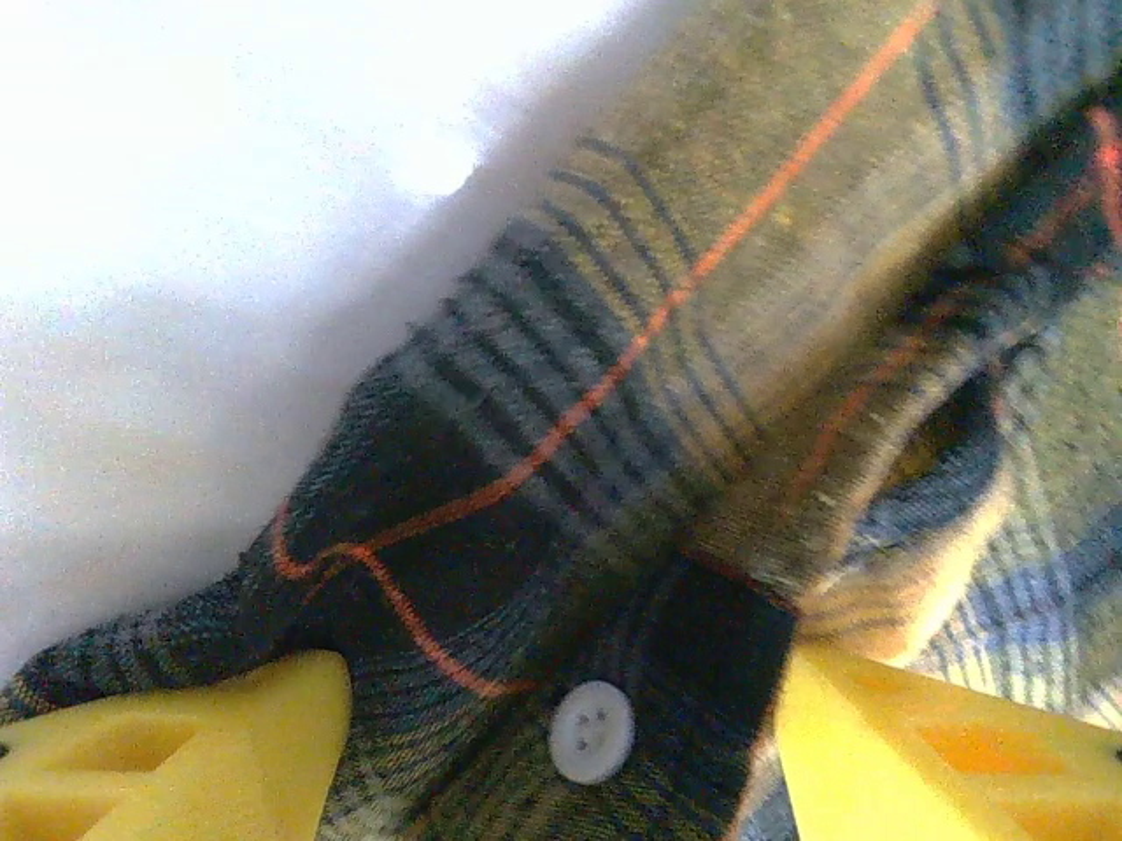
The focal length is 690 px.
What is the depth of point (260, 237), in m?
0.065
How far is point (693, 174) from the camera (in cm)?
7.4
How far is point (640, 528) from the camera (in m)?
0.086
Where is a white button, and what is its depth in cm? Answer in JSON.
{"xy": [591, 731], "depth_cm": 8.3}
